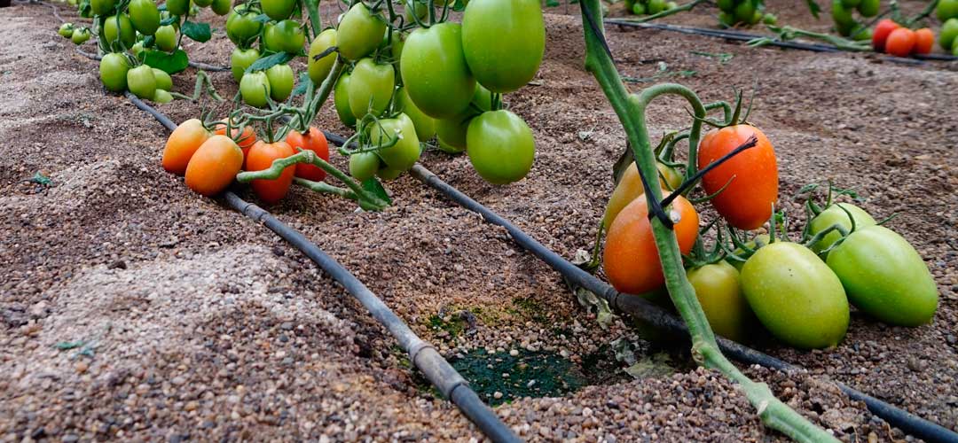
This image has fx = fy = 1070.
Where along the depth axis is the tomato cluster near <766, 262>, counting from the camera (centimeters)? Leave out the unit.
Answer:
65.2
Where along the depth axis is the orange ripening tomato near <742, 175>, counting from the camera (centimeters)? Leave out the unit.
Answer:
65.0
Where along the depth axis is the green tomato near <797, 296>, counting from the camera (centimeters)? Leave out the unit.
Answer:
64.2
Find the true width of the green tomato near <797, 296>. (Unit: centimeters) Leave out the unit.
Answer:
5.2
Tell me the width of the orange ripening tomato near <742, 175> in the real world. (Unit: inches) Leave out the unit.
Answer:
1.9
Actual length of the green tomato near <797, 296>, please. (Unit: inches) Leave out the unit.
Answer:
2.9
